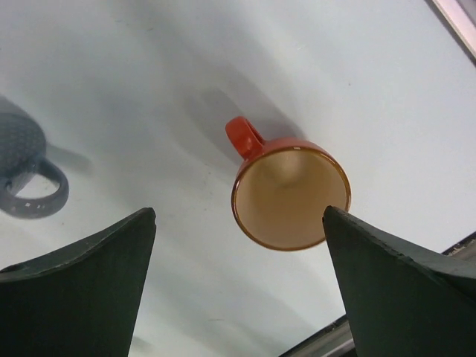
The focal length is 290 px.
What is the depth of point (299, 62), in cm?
17.9
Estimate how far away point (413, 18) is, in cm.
16.7
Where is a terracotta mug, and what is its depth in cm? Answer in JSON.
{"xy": [290, 178], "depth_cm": 20.3}
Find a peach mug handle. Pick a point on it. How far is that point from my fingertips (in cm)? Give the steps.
Where the fingertips would meet: pixel (239, 213), depth ~ 14.9 cm
Peach mug handle: pixel (245, 137), depth ~ 15.2 cm
Ahead = object depth - fingertip depth = 15.2 - 14.9 = 0.3 cm
Right of the fingertips ~ 0.3 cm
Down from the fingertips ~ -3.9 cm
Straight-line distance = sqrt(ahead**2 + right**2 + down**2) = sqrt(0.3**2 + 0.3**2 + (-3.9)**2) = 3.9 cm
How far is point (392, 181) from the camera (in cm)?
20.9
